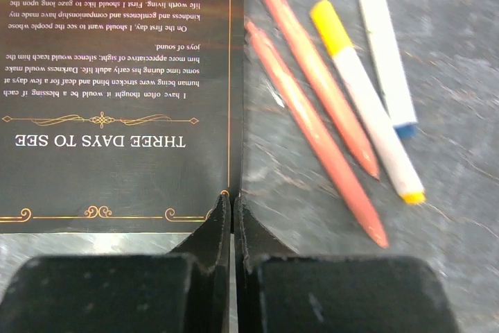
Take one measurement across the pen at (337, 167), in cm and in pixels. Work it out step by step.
Real span ≈ 14.9 cm
Edges: (249, 21), (385, 247)
Apparent span = √((385 − 249)² + (247 − 21)²) = 264 px
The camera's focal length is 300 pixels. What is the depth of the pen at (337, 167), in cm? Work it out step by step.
Distance = focal length × real span ÷ apparent span = 300 × 14.9 ÷ 264 = 16.9 cm
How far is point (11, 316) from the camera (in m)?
0.031
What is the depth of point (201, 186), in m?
0.164
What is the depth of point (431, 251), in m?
0.168
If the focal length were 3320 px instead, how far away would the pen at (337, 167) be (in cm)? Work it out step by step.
Distance = focal length × real span ÷ apparent span = 3320 × 14.9 ÷ 264 = 187.4 cm
